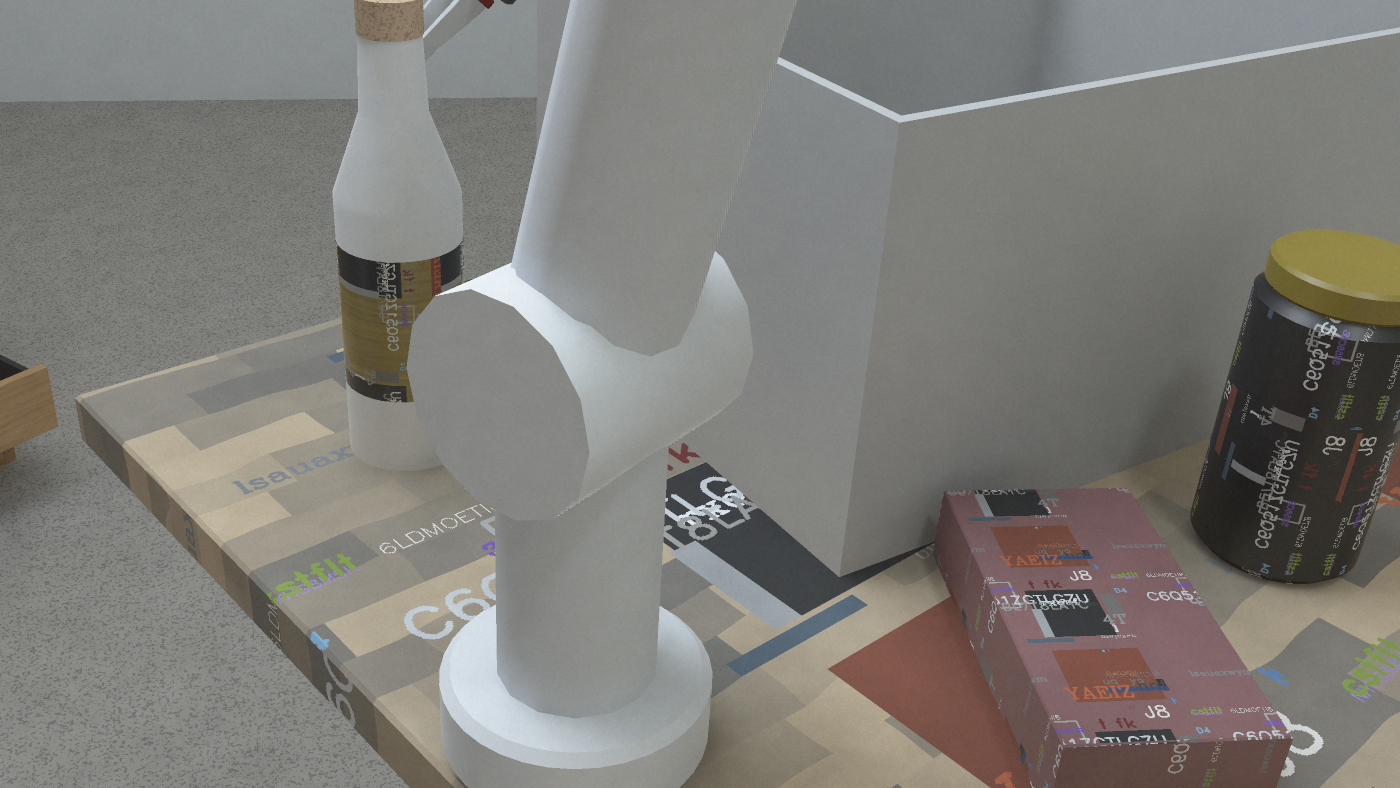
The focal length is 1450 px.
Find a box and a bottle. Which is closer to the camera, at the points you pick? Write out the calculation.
Box: at (1101, 645), depth ≈ 58.2 cm
Bottle: at (392, 233), depth ≈ 66.5 cm
Comparison: 58.2 < 66.5
Closer: box
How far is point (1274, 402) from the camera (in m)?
0.651
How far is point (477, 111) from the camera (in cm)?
332.8
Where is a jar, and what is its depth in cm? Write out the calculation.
Pixel: (1306, 411)
Edge pixels: (1266, 579), (1361, 234)
Size in the image = √((1361 − 1266)² + (579 − 234)²) = 358 px
Actual size ≈ 16.5 cm
Distance = focal length × actual size ÷ size in the image = 1450 × 16.5 ÷ 358 = 66.8 cm
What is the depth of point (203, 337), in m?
2.327
